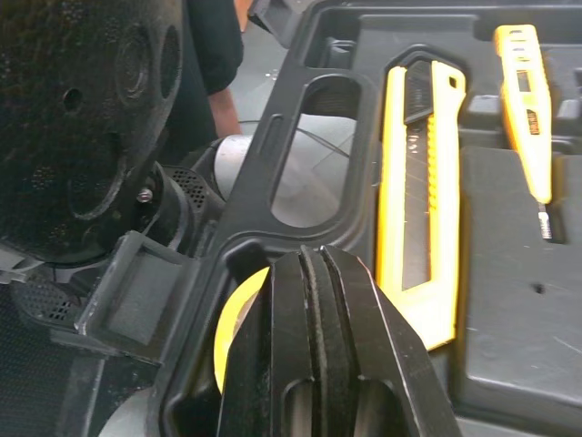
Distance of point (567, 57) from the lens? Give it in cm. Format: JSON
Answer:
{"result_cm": 16.4}
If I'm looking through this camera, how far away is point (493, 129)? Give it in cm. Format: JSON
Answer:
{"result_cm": 15.0}
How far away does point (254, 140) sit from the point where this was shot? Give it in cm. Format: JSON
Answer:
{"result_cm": 13.7}
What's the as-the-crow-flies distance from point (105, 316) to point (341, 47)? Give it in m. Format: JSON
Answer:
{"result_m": 0.171}
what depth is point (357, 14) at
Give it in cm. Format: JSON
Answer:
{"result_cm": 19.0}
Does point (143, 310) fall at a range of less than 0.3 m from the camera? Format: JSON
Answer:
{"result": true}
